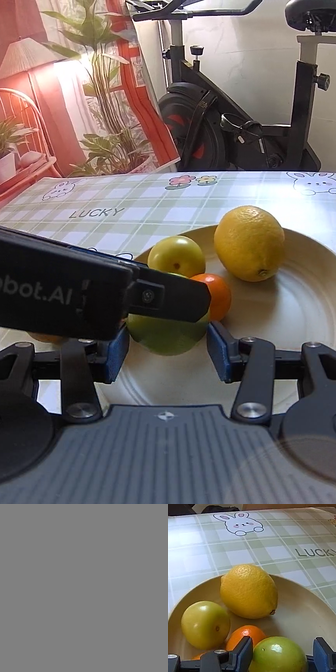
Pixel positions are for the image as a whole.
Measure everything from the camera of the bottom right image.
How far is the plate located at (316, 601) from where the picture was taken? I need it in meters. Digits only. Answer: 0.267
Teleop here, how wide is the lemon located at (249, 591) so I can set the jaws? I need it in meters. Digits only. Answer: 0.060
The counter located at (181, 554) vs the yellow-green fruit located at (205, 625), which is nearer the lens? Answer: yellow-green fruit
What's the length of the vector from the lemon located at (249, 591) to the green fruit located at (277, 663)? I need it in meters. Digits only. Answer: 0.098
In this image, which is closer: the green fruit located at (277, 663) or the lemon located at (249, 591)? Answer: green fruit
